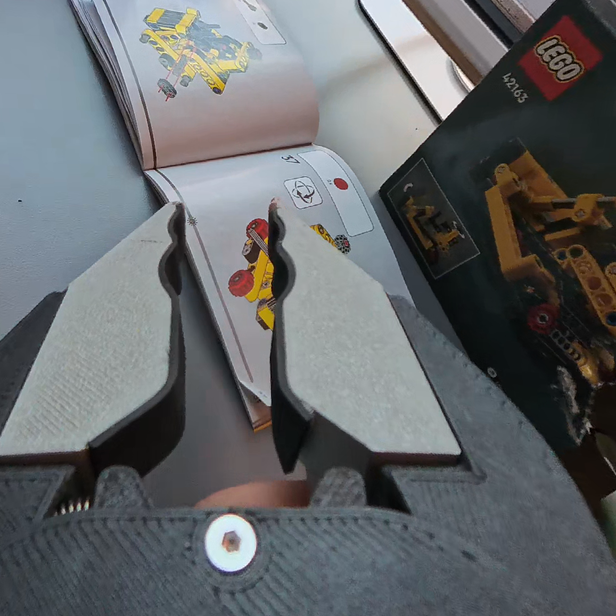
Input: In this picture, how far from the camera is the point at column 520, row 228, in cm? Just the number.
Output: 18.6
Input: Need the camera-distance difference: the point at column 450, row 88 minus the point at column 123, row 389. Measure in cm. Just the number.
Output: 24.8
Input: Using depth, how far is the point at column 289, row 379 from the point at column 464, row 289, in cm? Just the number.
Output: 16.2
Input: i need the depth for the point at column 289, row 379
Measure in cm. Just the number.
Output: 7.8
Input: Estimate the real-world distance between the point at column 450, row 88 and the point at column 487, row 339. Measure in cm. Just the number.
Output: 20.2
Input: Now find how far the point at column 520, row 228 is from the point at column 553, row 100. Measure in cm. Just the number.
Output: 4.8
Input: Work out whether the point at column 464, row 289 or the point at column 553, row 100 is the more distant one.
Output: point at column 464, row 289
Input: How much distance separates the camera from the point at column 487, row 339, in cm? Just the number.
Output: 21.9
